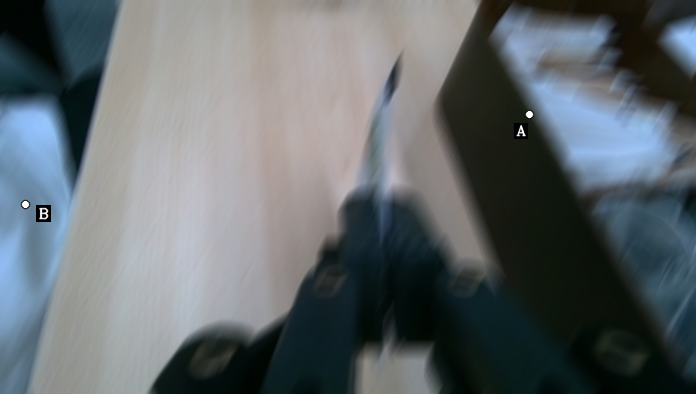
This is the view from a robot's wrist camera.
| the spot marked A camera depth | 14.1cm |
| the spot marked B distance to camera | 16.6cm |
